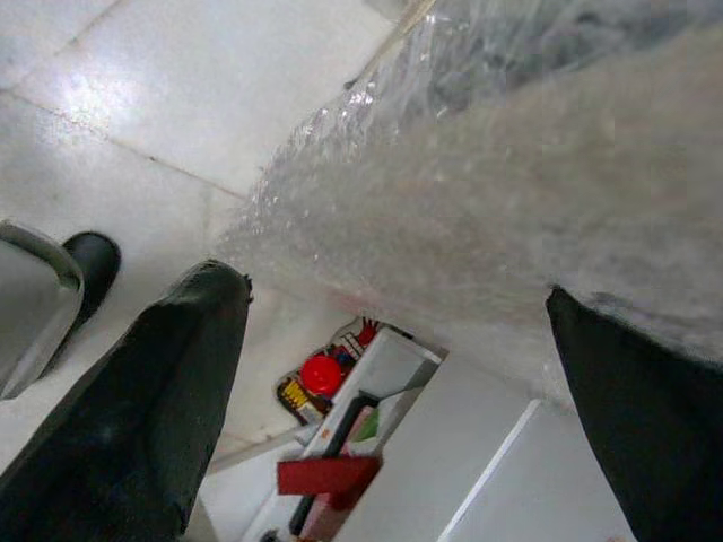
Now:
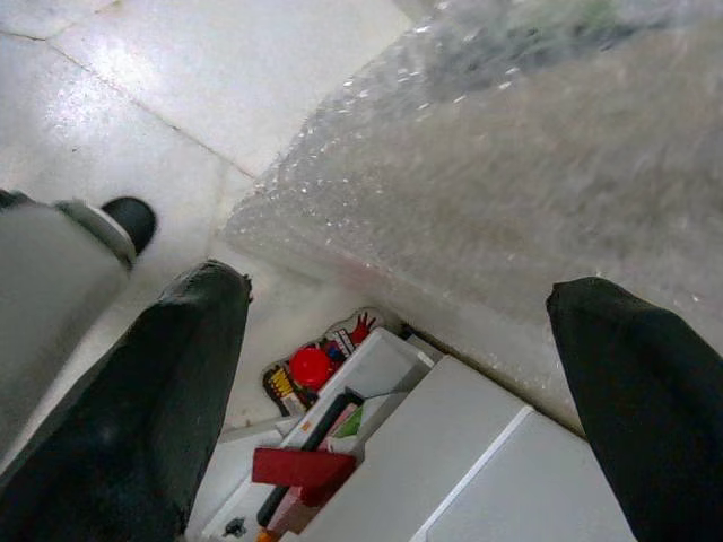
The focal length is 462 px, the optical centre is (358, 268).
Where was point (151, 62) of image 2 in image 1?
[118, 96]
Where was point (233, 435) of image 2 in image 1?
[255, 451]
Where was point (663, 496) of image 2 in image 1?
on the gripper
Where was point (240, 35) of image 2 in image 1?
[202, 54]
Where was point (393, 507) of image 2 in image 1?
[413, 515]
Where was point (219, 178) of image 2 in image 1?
[204, 202]
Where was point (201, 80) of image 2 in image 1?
[171, 106]
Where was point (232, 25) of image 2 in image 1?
[193, 45]
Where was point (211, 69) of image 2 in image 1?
[179, 93]
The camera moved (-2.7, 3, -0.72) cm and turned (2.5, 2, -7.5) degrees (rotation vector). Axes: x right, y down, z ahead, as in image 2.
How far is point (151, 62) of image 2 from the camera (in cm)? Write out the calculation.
In image 1: (118, 96)
Lens distortion: small
Without the rotation = (118, 96) rotated by (-2.5, -2, 7.5) degrees = (125, 85)
Disparity in x = 125 - 151 = -26 px
Pixels from centre = 125 - 358 = -233 px
Depth = (focal length * move right - pixels from centre * move ahead) / disparity = (462 * (-2.7) - (-233) * (-0.72)) / (-26) = (-1247.4 - 167.76) / (-26) = -1415.16 / (-26) = 54.4 cm
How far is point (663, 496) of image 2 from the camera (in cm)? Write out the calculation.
In image 1: it moves with the camera, so can't triangulate
Depth by eye ≈ 6.8 cm
